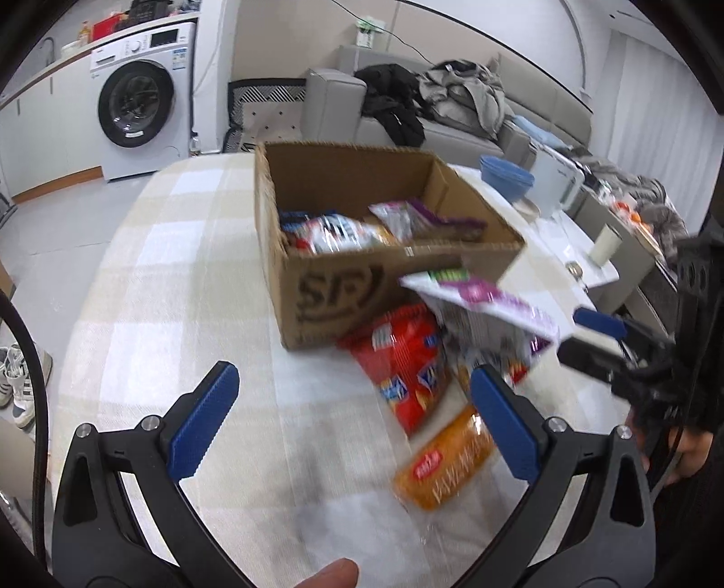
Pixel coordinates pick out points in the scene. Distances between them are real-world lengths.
Prompt: Could you work out the distance between point (273, 77) and point (397, 447)?
Response: 251.4 cm.

Prompt: delta depth point (428, 197) vs point (421, 452)?
Response: 19.8 cm.

Prompt: Depth estimate for point (251, 227), please.
Response: 38.0 cm.

Prompt: Give the depth of point (397, 447) relative to the camera.
Response: 21.4 cm.

